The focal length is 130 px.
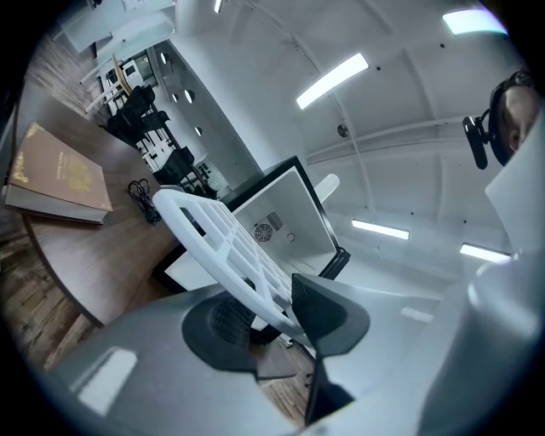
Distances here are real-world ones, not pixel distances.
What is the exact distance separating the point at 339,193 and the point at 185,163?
3359 mm

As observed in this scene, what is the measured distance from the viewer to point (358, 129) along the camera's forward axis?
1673 millimetres

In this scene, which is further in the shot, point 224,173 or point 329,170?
point 224,173

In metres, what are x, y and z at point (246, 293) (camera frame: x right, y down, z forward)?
(-0.015, 0.042, 0.062)

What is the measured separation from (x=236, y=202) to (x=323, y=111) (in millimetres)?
2688

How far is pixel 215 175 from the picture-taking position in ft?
10.407

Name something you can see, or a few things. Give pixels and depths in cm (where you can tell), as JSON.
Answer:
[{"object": "shelf", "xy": [223, 247]}, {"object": "fridge", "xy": [285, 226], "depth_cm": 58.9}]

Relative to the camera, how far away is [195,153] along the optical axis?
3066 mm

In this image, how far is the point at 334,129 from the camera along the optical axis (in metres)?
2.017

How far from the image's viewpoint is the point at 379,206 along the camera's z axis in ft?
7.442

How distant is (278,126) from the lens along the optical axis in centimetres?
249.5

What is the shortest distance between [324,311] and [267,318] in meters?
0.034

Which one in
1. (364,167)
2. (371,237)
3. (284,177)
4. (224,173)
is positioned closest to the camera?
(284,177)

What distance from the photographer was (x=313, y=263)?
0.478 metres

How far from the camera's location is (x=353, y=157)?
2.019m

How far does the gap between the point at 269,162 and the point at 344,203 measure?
2.096 metres

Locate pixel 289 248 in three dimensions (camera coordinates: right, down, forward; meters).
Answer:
(0.079, 0.163, 0.610)

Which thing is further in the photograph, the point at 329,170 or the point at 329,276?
the point at 329,170
